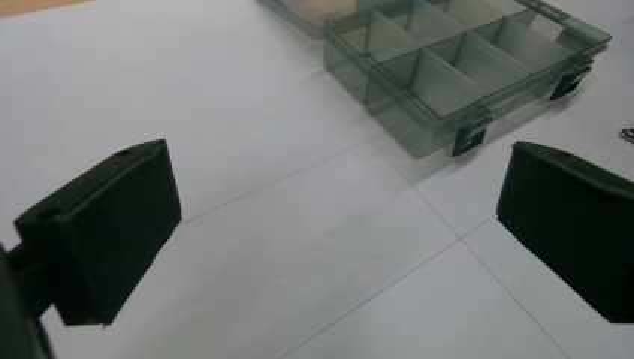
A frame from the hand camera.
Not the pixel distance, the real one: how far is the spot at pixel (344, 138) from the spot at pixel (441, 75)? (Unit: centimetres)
8.4 cm
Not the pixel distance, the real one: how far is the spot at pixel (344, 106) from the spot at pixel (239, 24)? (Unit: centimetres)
15.3 cm
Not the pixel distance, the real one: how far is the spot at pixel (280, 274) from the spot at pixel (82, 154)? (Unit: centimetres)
16.2 cm
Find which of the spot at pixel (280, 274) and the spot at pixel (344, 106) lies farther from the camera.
the spot at pixel (344, 106)
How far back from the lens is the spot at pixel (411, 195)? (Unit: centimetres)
21.5 cm
